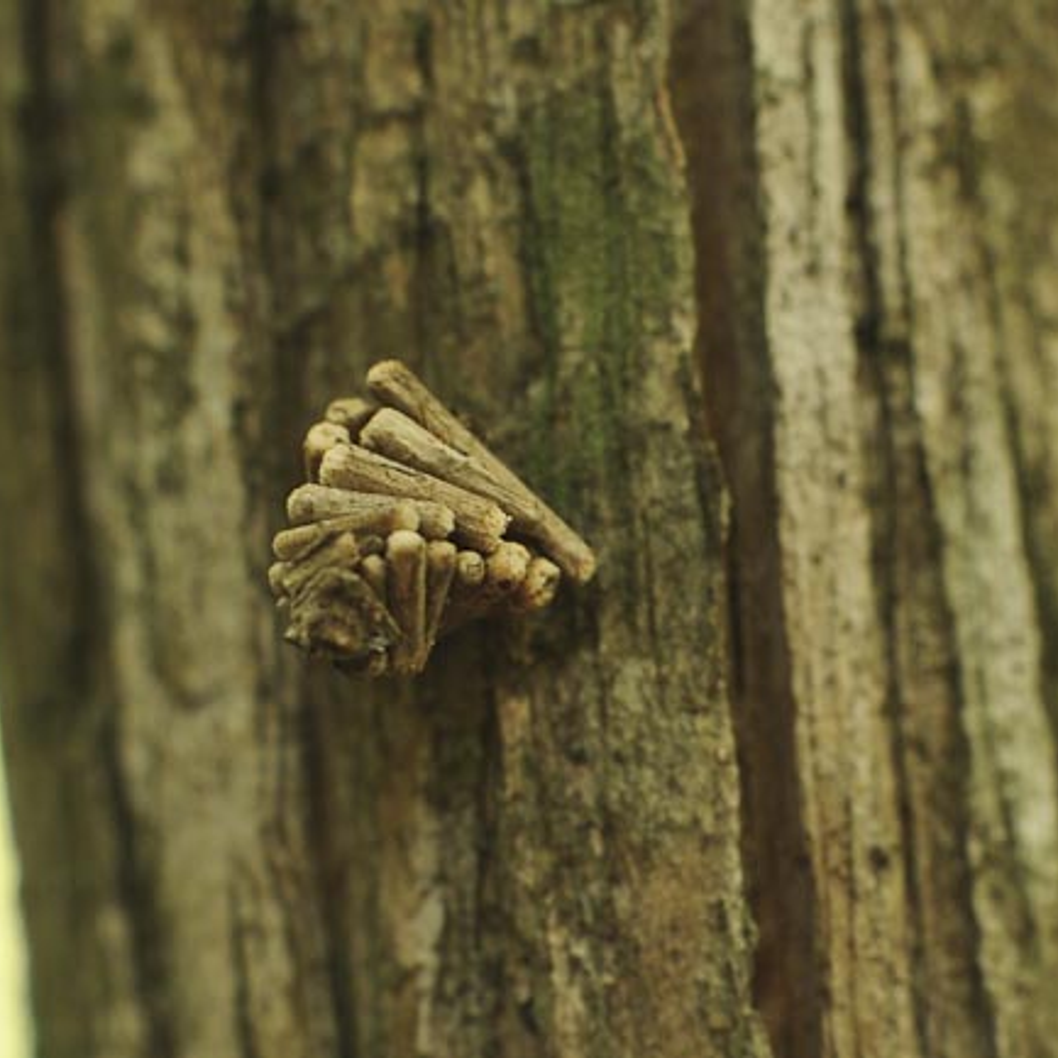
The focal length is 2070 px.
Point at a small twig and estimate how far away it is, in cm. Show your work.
Location: (485, 460)
Opposite edges: (377, 365), (592, 572)
Apparent size = √((592 − 377)² + (572 − 365)²) = 298 px
Real size ≈ 1.7 cm
Depth = focal length × real size ÷ apparent size = 2070 × 1.7 ÷ 298 = 11.8 cm
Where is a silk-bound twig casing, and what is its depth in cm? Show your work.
Location: (409, 531)
Opposite edges: (274, 538), (577, 533)
Apparent size = √((577 − 274)² + (538 − 533)²) = 303 px
Real size ≈ 1.6 cm
Depth = focal length × real size ÷ apparent size = 2070 × 1.6 ÷ 303 = 10.9 cm
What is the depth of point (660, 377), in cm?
12.0
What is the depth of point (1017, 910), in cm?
12.3
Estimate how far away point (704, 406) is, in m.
0.120
